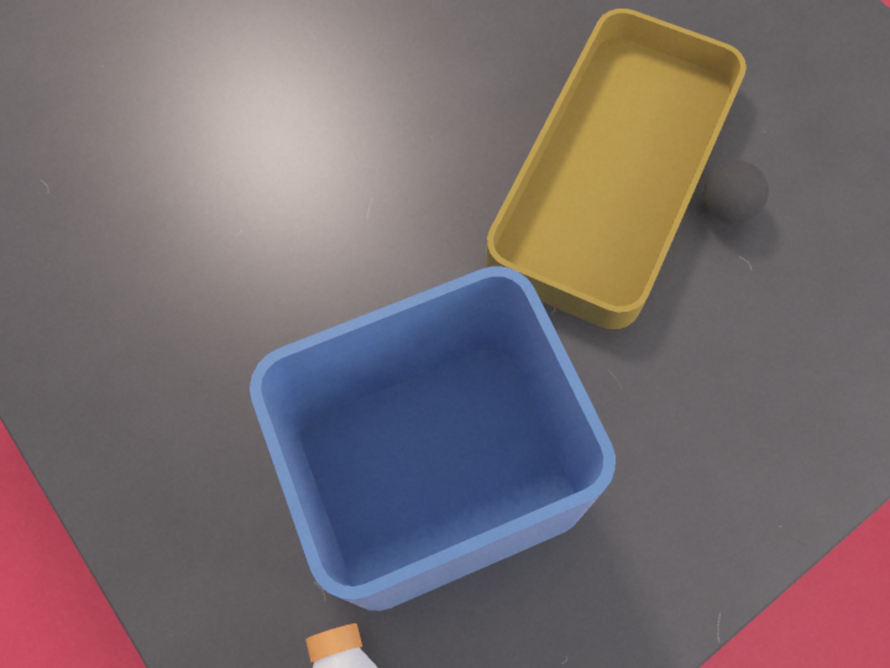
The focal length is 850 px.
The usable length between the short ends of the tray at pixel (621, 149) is 22.4 cm.
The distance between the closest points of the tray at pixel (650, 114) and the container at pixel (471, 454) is 4.1 cm.
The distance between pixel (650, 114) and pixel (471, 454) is 29.1 cm.
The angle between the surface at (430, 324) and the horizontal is 90°.
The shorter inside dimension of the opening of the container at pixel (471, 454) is 12.4 cm.
